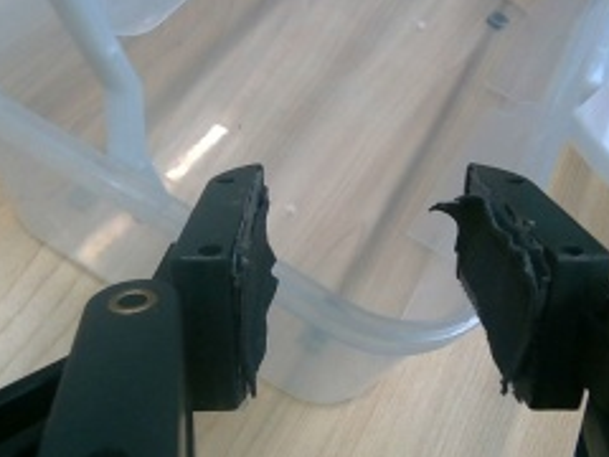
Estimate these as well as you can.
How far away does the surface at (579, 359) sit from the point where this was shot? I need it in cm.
8.1 centimetres
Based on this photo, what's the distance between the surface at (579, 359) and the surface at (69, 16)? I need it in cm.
12.1 centimetres
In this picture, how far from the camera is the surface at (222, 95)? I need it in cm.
28.6 centimetres
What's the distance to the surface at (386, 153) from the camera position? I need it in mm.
285 millimetres
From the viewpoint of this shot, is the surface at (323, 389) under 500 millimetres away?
yep
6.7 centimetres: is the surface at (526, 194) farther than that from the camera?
yep
